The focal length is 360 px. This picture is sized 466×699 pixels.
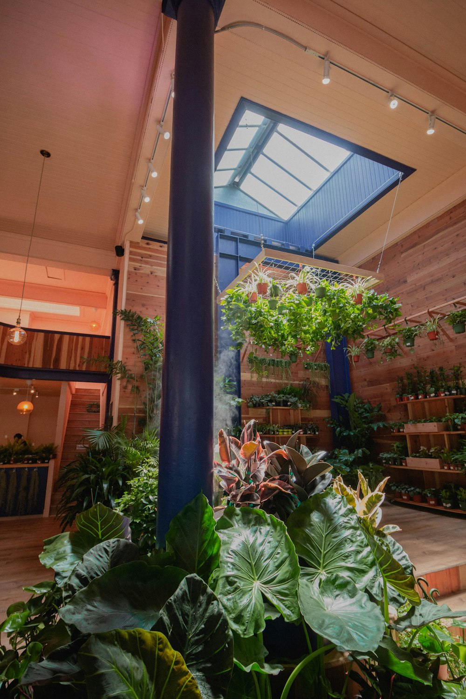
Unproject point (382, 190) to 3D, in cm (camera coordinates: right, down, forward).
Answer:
(272, -289, 659)

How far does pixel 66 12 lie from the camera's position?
11.8 ft

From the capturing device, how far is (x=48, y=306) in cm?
1194

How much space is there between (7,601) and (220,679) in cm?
332

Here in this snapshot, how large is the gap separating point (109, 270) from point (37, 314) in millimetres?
6122

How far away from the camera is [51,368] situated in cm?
802

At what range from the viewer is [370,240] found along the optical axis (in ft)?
25.8

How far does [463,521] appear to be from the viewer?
15.6ft

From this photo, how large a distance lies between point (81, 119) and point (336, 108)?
3.40 meters

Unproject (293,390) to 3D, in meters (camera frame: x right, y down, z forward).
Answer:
(1.25, 0.84, 7.49)

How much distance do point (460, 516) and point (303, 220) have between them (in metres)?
6.46

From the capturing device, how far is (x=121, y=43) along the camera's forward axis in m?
3.88

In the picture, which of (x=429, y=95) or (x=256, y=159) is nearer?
(x=429, y=95)

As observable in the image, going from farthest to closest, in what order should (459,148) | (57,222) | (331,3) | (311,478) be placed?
(57,222) > (459,148) > (331,3) > (311,478)

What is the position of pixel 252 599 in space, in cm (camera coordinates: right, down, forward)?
(5, 70, 102)

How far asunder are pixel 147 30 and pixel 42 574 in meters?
5.77

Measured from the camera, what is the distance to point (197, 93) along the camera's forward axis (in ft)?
6.49

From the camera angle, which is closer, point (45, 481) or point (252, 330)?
point (252, 330)

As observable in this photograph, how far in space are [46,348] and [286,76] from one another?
6936 mm

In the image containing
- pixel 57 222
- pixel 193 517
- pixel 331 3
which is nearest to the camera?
pixel 193 517

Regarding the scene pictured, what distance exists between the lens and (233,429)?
6.60 meters

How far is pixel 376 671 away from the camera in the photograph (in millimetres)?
1087

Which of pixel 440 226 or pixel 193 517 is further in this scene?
pixel 440 226
